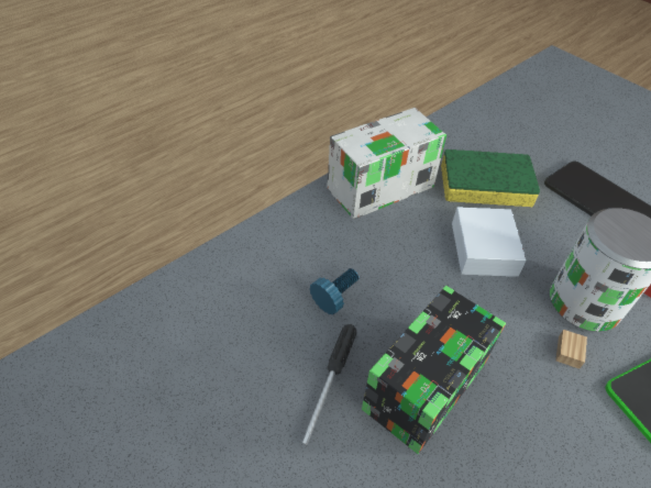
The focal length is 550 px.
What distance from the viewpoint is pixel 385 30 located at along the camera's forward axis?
7.883 ft

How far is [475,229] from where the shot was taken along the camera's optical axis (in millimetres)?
616

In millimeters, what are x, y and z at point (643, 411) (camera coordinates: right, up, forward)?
(286, -151, 504)

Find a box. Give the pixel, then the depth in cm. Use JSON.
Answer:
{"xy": [487, 242], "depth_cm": 60.4}

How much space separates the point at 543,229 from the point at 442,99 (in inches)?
59.60

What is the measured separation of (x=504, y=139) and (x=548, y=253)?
0.684ft

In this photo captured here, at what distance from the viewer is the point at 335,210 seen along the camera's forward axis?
0.668 m

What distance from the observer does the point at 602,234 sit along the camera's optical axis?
1.661 feet

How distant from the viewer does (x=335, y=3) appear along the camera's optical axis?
2550 millimetres

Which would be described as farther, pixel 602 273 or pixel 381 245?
pixel 381 245

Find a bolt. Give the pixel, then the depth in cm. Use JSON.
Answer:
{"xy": [331, 291], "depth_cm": 54.2}

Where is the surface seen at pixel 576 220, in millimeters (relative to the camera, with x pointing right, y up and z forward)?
(304, 29, 673)

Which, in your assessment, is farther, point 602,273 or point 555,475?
point 602,273

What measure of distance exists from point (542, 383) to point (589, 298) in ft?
0.305

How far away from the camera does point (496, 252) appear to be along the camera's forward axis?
1.952 ft

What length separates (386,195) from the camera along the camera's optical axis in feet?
2.162

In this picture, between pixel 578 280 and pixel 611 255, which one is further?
pixel 578 280

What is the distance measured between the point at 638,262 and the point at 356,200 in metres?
0.287

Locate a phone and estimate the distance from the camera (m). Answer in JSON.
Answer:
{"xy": [597, 192], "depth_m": 0.695}

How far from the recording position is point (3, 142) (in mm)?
1809
